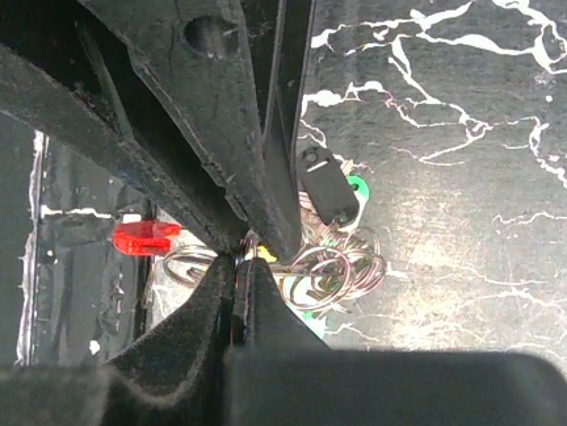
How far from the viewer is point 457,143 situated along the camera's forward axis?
0.307 metres

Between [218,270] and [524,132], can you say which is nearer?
[218,270]

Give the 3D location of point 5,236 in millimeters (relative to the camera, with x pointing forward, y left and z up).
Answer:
(328, 162, -13)

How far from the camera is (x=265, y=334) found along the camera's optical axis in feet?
0.299

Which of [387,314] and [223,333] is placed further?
[387,314]

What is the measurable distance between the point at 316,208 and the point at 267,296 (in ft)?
0.662

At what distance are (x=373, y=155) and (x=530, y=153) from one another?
3.25 inches

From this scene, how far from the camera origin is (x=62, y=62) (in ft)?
0.283

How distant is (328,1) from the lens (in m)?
0.312

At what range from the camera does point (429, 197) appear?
1.011 ft

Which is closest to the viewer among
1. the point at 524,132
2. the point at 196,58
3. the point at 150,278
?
the point at 196,58

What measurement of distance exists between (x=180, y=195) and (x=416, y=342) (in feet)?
0.729

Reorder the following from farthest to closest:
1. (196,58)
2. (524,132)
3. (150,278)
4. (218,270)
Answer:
(150,278) → (524,132) → (218,270) → (196,58)

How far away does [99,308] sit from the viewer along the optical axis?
0.328 m

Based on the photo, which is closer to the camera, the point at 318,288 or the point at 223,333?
the point at 223,333

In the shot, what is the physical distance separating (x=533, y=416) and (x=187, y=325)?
70mm

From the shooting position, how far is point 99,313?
1.076 ft

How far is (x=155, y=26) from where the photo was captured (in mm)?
80

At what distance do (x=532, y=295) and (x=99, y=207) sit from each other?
0.244m

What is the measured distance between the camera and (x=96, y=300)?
328 mm

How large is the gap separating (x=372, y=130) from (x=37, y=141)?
19.2 centimetres

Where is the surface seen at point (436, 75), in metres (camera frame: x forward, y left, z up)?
(0.307, -0.082, 0.074)

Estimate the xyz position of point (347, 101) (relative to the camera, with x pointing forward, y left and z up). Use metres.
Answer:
(0.311, -0.035, 0.061)
